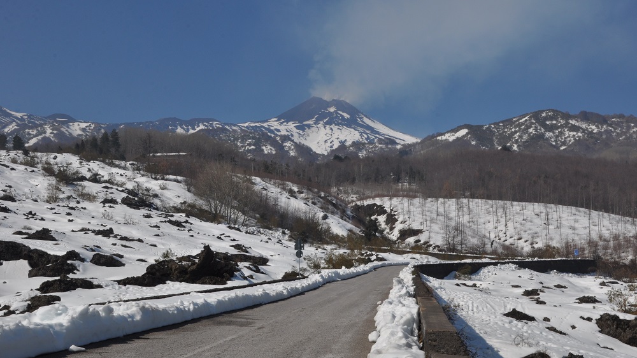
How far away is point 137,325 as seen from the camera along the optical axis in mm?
8195

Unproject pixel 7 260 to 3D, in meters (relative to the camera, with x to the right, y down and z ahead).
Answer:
(-17.35, 4.54, 23.17)

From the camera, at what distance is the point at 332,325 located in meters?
9.93

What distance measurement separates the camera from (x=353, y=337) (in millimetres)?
8398

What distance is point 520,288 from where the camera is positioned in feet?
118

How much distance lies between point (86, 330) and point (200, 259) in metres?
17.2

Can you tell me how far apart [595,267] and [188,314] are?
262ft

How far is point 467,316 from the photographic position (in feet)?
47.2

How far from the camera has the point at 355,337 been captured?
27.6ft

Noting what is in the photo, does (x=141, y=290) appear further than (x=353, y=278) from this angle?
No

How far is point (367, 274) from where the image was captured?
35.6 meters

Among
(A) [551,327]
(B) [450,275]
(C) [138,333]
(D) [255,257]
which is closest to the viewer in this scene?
(C) [138,333]

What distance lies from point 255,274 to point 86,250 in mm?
11856

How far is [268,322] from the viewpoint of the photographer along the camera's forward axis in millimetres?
10070

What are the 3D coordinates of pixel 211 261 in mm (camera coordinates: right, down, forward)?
(-6378, 4931, 24797)

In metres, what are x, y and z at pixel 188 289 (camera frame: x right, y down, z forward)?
(-6.23, 5.31, 19.92)

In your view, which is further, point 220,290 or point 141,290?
point 141,290

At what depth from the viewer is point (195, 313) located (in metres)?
10.2

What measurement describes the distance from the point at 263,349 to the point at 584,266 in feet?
256

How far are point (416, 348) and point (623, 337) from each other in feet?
47.4

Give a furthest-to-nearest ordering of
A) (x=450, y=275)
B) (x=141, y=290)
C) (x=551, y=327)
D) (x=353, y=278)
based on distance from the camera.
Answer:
(x=450, y=275)
(x=353, y=278)
(x=141, y=290)
(x=551, y=327)

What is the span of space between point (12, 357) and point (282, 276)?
1126 inches

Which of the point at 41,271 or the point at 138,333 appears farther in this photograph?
the point at 41,271
